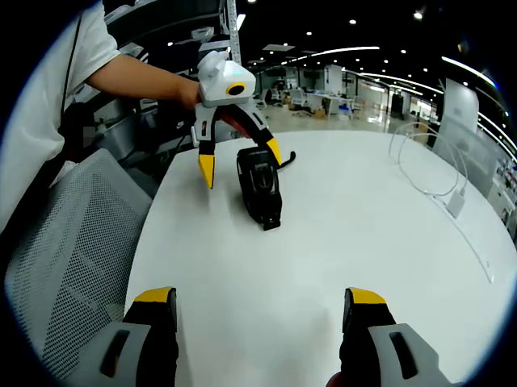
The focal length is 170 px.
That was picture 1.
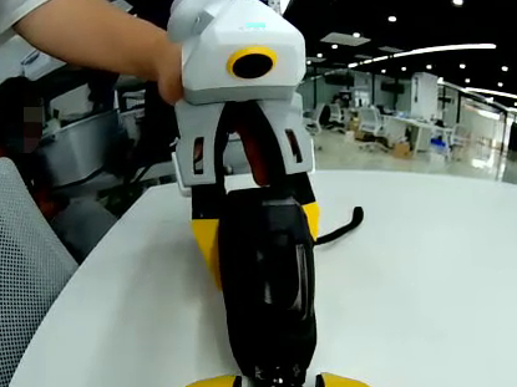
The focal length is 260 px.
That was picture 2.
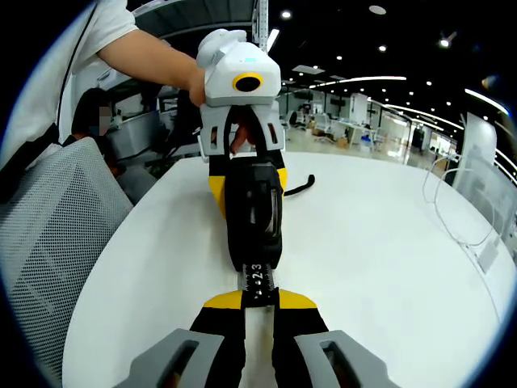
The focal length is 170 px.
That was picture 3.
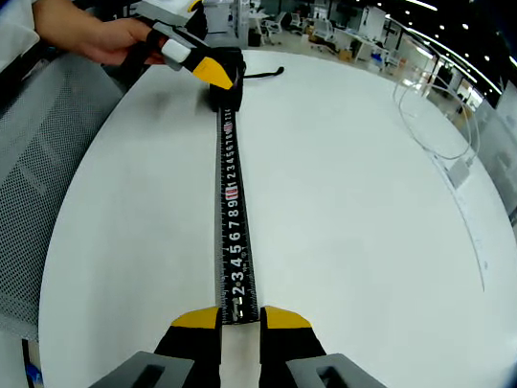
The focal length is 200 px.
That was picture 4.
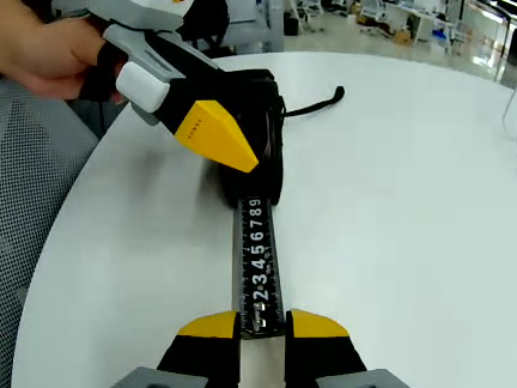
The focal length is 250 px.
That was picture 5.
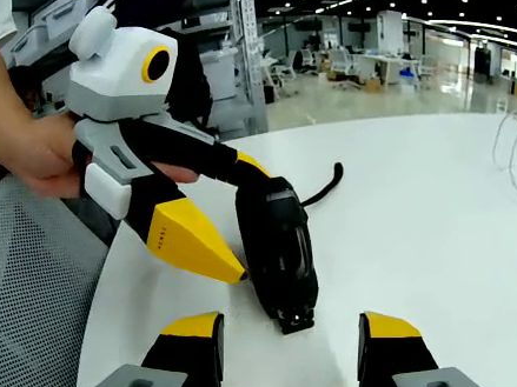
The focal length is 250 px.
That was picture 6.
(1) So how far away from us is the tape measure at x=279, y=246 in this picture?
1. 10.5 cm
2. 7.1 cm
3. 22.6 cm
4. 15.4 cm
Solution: 4.
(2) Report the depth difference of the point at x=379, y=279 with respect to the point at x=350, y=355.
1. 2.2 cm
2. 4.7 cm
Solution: 2.
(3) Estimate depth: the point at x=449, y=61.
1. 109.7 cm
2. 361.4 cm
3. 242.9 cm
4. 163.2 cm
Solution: 2.
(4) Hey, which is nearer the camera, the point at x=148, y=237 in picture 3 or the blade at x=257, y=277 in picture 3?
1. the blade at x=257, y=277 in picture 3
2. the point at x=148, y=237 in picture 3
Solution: 1.
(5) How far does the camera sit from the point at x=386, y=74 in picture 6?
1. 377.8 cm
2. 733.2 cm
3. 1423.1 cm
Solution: 1.
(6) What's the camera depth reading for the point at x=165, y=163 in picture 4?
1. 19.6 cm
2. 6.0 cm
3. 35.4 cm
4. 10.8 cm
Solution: 1.
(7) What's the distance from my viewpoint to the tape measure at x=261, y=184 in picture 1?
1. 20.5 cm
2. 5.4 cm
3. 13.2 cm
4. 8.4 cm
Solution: 1.
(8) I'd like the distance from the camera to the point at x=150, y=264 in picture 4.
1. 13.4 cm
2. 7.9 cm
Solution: 1.
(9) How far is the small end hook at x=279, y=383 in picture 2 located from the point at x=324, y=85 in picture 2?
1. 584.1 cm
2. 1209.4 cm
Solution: 1.
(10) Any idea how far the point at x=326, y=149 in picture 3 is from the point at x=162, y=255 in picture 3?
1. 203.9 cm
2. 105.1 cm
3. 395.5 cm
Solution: 3.
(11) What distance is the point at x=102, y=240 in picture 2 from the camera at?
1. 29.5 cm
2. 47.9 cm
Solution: 1.
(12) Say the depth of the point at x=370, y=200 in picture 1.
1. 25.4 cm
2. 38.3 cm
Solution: 1.
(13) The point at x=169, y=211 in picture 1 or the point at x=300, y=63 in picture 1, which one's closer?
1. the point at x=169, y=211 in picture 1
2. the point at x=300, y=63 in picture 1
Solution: 1.
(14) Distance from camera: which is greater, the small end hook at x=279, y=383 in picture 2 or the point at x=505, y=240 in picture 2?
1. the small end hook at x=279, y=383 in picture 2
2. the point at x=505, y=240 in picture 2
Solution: 2.
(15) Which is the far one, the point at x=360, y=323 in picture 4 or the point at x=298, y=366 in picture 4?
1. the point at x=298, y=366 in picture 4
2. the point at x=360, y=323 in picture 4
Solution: 2.
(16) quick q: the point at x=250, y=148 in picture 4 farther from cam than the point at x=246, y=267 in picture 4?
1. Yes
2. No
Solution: 1.
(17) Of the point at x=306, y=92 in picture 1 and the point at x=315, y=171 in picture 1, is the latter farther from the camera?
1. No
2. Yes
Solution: 1.
